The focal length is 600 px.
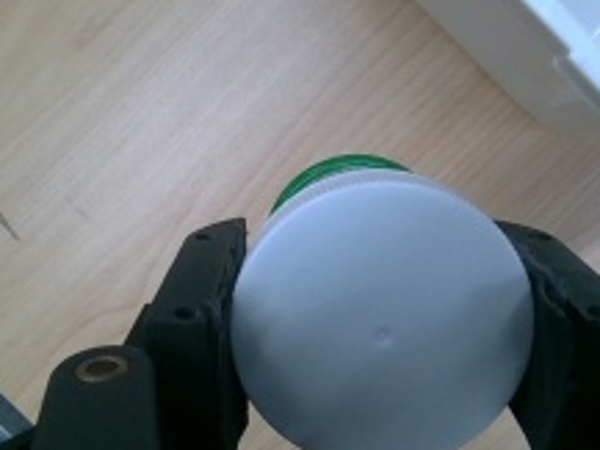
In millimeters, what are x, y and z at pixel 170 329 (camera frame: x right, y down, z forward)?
(-17, 14, 77)

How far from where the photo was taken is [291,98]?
28.2 cm

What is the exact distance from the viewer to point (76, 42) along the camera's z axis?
0.29 meters

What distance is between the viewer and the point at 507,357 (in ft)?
0.29

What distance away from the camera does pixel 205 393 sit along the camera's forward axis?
78 millimetres

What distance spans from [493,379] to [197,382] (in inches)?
1.74

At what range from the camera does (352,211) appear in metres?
0.09

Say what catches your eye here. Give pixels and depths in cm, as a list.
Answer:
- white-capped bottle (382, 329): 8.8 cm

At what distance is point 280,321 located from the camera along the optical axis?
8.8 centimetres

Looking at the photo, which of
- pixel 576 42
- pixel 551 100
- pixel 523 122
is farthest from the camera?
pixel 523 122

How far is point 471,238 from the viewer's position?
8.6 centimetres

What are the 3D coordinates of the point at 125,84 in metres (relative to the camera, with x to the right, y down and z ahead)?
(-0.082, -0.066, 0.289)

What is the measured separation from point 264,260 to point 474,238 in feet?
0.10

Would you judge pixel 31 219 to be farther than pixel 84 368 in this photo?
Yes

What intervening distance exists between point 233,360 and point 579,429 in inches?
1.93

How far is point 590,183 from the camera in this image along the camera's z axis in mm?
273

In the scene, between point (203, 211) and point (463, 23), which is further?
point (203, 211)
